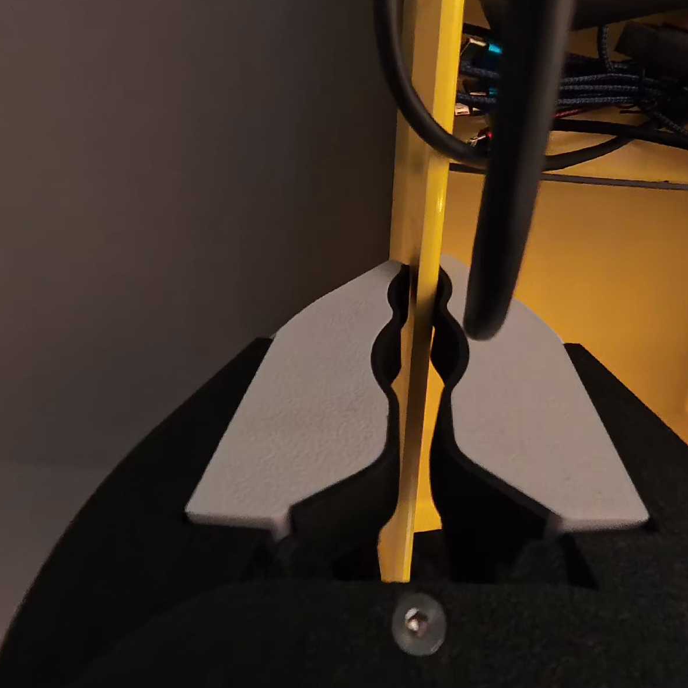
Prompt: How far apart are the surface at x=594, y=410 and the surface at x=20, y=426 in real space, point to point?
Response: roughly 22.7 cm

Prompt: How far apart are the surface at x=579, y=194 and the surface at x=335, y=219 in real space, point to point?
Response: roughly 11.3 cm

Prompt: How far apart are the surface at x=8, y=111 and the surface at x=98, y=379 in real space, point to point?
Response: roughly 10.4 cm

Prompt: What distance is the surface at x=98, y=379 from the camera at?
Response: That's 21.9 cm.

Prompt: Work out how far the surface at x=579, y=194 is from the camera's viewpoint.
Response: The camera is 19.7 cm from the surface at x=579, y=194.

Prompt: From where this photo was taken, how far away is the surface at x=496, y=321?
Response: Looks like 7.6 cm.

